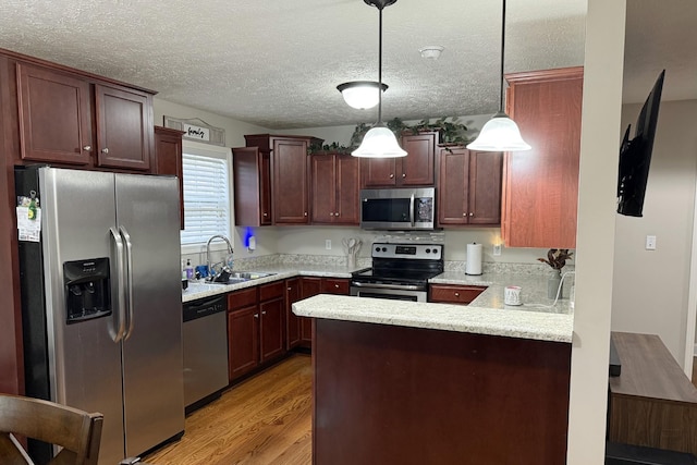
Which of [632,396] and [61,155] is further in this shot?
[61,155]

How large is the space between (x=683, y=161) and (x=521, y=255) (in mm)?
1544

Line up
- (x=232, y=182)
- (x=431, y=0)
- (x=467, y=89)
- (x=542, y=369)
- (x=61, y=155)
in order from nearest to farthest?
(x=542, y=369), (x=431, y=0), (x=61, y=155), (x=467, y=89), (x=232, y=182)

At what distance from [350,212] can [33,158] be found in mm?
2903

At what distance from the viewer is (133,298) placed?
8.48ft

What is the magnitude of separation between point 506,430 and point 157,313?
211 centimetres

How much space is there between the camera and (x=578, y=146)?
2049 millimetres

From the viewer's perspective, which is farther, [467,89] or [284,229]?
[284,229]

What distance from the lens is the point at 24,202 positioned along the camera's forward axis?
225 centimetres

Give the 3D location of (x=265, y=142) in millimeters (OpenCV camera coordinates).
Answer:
(-866, -940, 4621)

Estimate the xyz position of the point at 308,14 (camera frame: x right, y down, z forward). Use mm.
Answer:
(-185, -1015, 2072)

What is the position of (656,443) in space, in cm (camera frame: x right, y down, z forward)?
(130, 89, 188)

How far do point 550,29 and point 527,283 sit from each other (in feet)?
7.60

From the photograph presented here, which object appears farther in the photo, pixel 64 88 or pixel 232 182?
pixel 232 182

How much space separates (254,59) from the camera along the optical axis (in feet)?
8.83

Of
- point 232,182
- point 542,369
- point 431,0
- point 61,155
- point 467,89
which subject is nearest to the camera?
point 542,369

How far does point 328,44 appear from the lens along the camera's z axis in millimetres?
2439

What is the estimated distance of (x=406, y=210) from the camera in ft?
14.2

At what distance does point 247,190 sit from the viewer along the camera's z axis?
457 cm

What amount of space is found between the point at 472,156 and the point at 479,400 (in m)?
2.80

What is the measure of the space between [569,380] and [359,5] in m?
1.74

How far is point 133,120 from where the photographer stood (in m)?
2.82

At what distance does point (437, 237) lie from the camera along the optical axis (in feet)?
15.1
